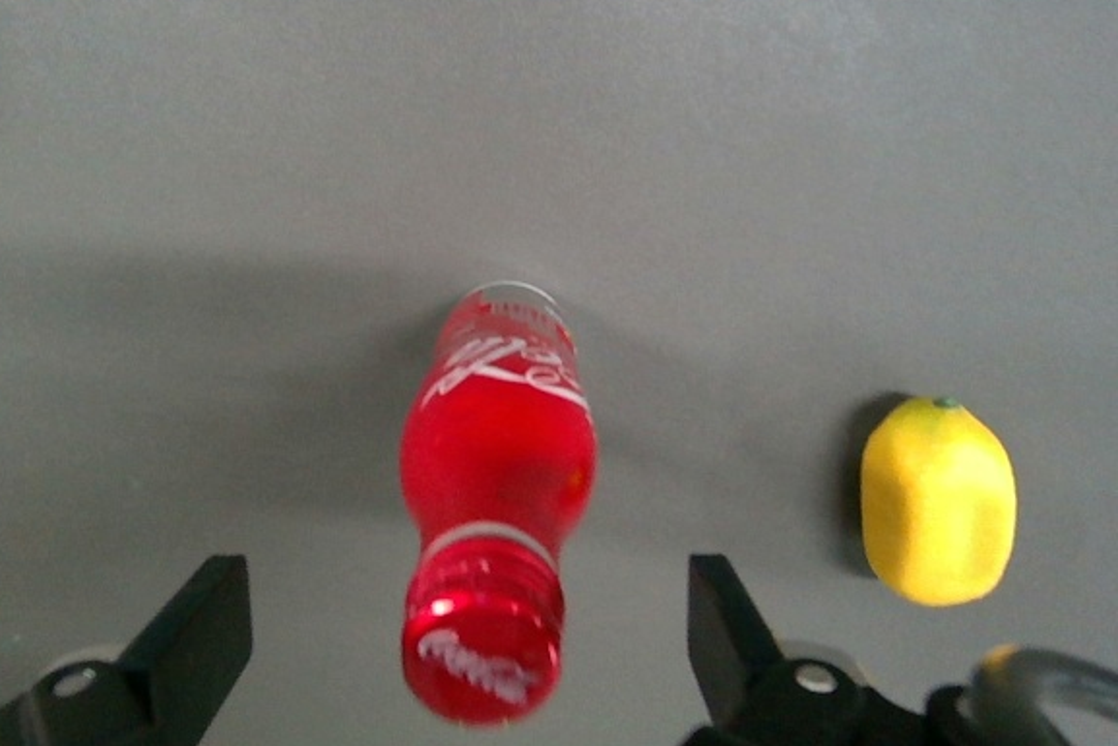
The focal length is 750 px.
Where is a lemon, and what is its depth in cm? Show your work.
Location: (936, 502)
Endpoints: (937, 402), (937, 607)
Size in the image = 607 - 402 = 205 px
True size: about 7.8 cm
Depth = focal length * true size / size in the image = 750 * 7.8 / 205 = 28.5 cm
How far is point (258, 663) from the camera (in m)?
0.334
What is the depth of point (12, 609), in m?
0.328
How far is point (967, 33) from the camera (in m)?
0.268
